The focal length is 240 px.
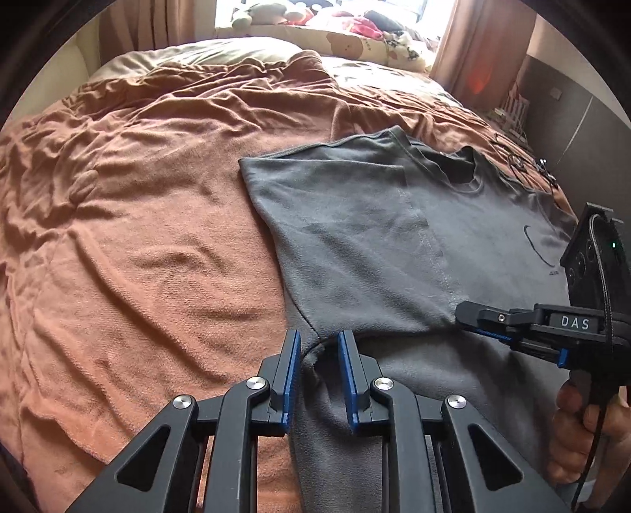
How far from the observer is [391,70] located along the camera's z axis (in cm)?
81.7

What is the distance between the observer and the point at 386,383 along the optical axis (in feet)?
0.25

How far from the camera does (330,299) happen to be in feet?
0.53

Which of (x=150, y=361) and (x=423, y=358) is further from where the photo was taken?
(x=423, y=358)

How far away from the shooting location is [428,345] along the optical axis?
0.15 meters

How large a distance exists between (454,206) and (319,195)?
0.18 metres

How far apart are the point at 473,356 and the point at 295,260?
0.16 meters

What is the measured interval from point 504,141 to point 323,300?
0.77 m

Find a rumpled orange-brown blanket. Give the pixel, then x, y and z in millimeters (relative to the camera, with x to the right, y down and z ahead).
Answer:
(138,217), at (-182, -56, 192)

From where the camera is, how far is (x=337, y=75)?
549mm

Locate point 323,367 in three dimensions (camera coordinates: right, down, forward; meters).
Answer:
(0.004, 0.059, 0.143)

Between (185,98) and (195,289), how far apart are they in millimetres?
330

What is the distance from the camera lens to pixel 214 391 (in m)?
0.12

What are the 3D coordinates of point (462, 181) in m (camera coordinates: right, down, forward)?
(0.226, -0.142, 0.307)

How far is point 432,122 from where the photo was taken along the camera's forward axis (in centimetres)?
34.6

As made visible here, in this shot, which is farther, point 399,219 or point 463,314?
point 399,219

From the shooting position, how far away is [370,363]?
9.3cm

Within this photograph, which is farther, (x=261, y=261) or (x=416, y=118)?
(x=416, y=118)

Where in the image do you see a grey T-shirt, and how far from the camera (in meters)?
[394, 252], 0.201 meters
